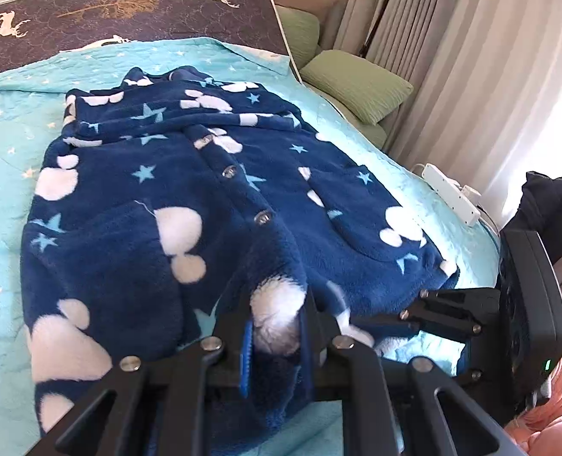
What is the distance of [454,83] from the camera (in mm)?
864

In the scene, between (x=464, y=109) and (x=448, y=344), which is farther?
(x=464, y=109)

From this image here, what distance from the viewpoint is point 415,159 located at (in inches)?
47.35

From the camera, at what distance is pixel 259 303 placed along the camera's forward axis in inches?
3.92

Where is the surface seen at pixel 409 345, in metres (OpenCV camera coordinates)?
(0.118, 0.107, 0.203)

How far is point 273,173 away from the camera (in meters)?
0.299

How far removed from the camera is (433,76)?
92.3 centimetres

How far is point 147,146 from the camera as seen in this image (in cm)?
28.4

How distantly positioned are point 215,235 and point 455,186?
65.1 centimetres

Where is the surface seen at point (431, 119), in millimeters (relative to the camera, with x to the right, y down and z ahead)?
(721, -517, 1036)

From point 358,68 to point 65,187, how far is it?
48.39 inches

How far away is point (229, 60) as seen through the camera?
32.78 inches

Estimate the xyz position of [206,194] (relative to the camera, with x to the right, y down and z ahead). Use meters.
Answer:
(-0.069, -0.031, 0.238)

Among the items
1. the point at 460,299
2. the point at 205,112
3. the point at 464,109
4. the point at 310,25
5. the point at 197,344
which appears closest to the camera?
the point at 197,344

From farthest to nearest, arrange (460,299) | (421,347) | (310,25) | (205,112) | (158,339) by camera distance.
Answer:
1. (310,25)
2. (205,112)
3. (421,347)
4. (460,299)
5. (158,339)

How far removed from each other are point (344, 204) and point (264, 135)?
0.166m

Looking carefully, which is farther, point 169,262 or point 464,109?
point 464,109

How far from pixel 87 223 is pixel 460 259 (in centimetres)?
49.2

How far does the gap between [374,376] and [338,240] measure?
18.9cm

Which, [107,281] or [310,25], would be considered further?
[310,25]

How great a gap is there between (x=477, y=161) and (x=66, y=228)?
1.335m

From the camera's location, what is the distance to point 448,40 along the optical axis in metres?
0.769

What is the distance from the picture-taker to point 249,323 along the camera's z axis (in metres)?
0.094
